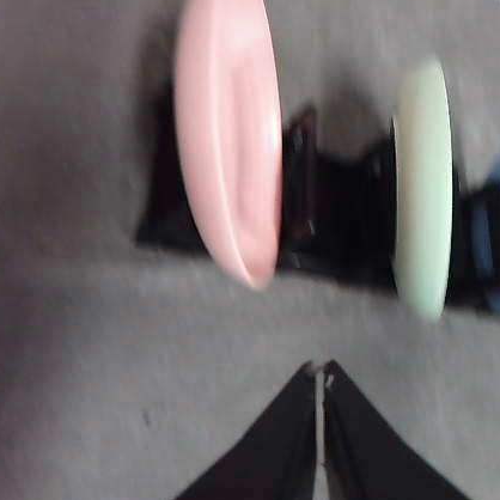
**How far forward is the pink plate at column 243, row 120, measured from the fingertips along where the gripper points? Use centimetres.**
I'd say 26.3 cm.

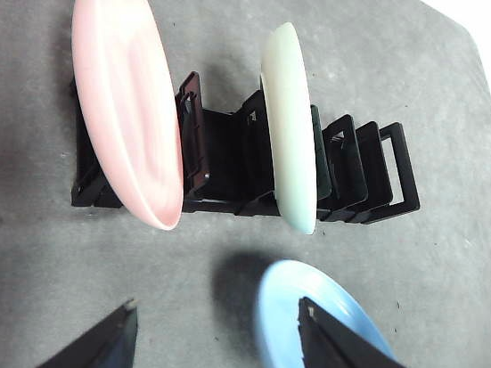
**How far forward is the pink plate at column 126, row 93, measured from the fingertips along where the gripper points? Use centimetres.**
I'd say 21.1 cm.

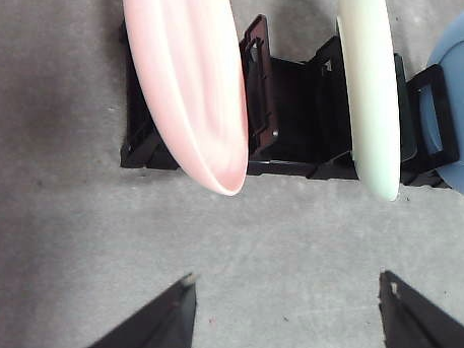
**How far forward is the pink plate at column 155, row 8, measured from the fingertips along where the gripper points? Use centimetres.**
I'd say 13.2 cm.

